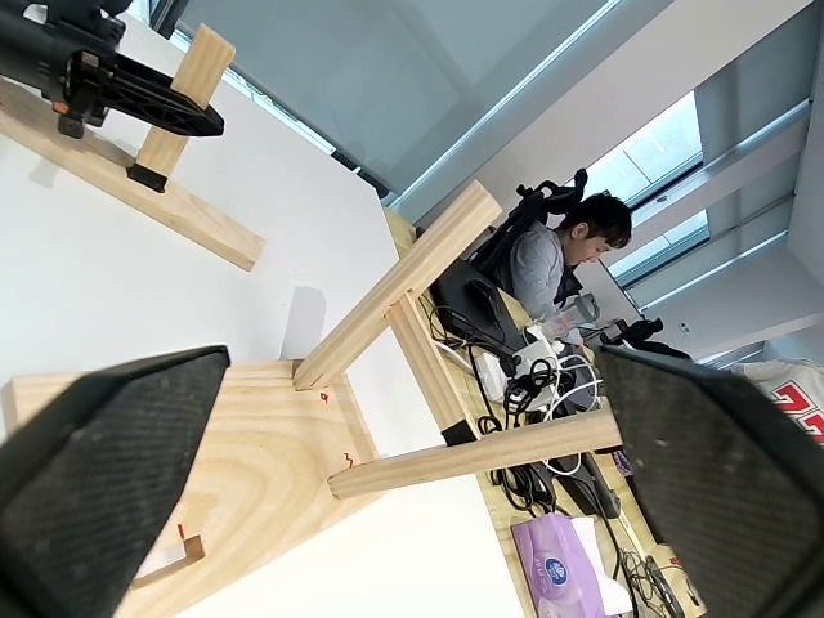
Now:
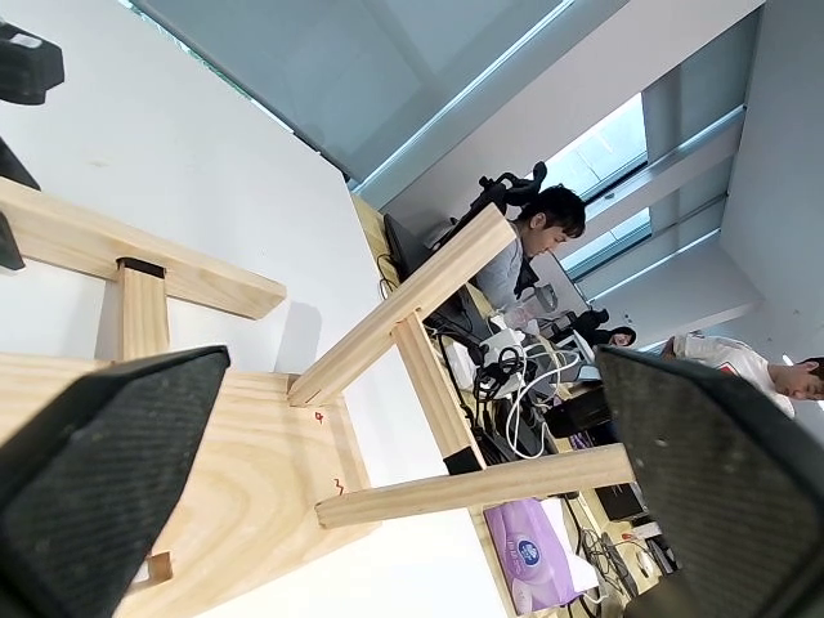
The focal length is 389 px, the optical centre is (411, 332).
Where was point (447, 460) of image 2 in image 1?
moved
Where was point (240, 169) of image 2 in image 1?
[277, 191]
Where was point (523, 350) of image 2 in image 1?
[557, 362]
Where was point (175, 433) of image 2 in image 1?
on the gripper
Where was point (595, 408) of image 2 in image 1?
hidden
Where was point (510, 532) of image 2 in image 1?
[537, 549]
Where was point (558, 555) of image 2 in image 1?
[587, 576]
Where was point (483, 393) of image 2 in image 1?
[514, 405]
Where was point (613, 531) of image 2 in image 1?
[659, 554]
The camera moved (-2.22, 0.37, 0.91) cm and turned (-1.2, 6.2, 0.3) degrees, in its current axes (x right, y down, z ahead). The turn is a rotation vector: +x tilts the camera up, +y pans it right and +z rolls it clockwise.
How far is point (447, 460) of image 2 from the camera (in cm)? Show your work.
In image 1: it moved, so can't triangulate
Depth: about 24.9 cm
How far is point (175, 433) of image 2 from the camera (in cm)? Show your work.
In image 1: it moves with the camera, so can't triangulate
Depth: about 7.2 cm
